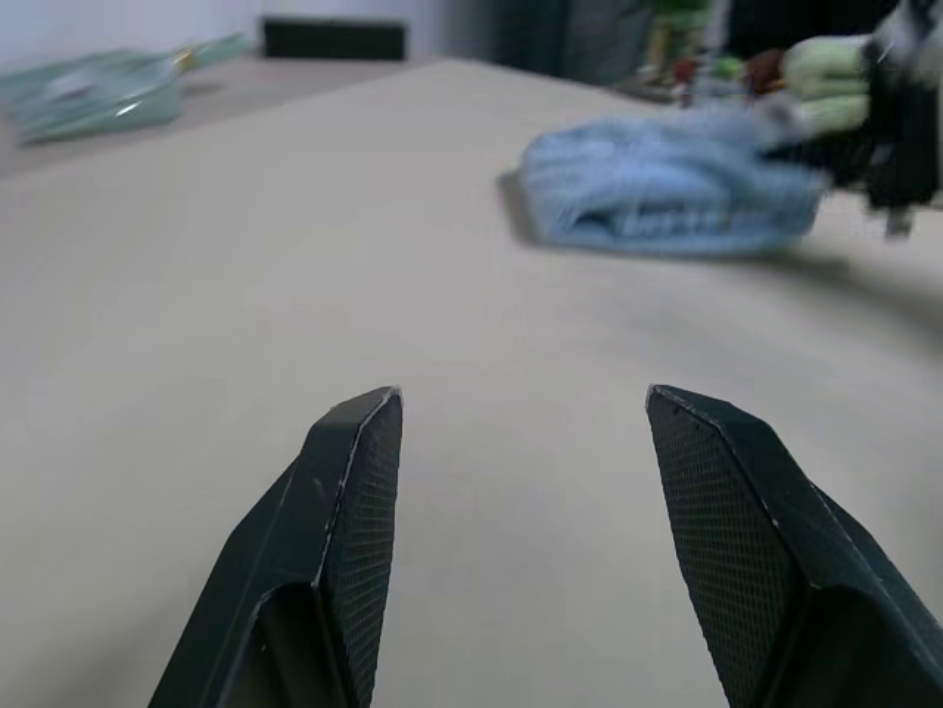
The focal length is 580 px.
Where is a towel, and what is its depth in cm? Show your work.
Pixel: (682, 183)
Opposite edges: (524, 191), (824, 175)
Size in the image = sqrt((824 - 524)^2 + (191 - 175)^2) = 300 px
Real size: about 17.1 cm
Distance = focal length * real size / size in the image = 580 * 17.1 / 300 = 33.1 cm
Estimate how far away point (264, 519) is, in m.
0.066
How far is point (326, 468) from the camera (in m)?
0.070
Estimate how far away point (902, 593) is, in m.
0.058
